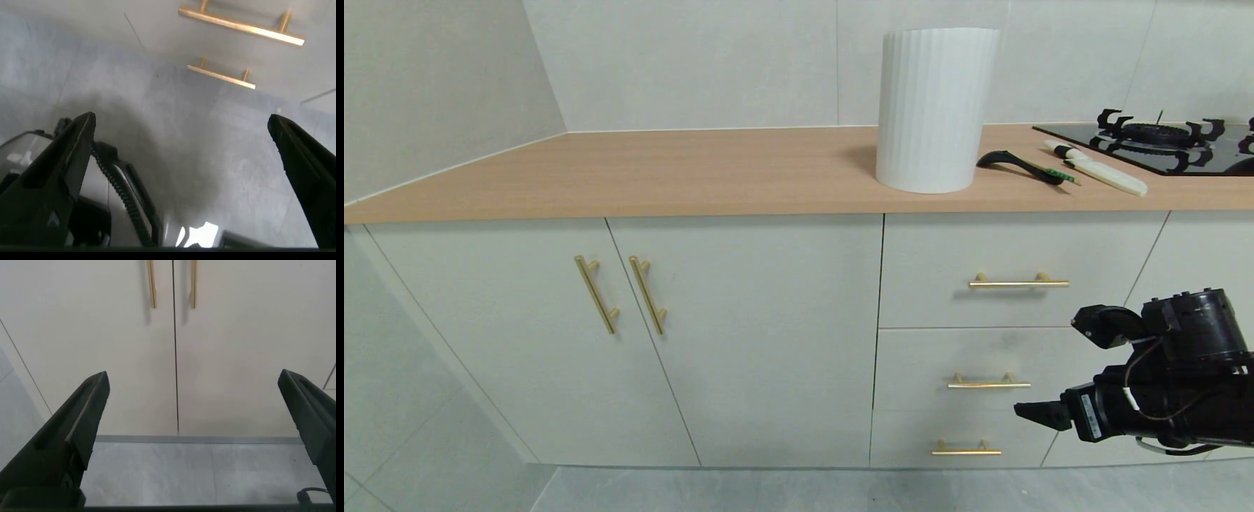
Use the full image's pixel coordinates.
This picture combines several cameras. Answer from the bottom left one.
the point at (82, 318) z-depth: 51.4 cm.
the cabinet doors at (249, 351) → the point at (63, 277) length: 43.5 cm.
the point at (77, 299) or the point at (268, 376) farther away: The point at (268, 376).
lens-to-point at (43, 312) distance: 51.1 cm.
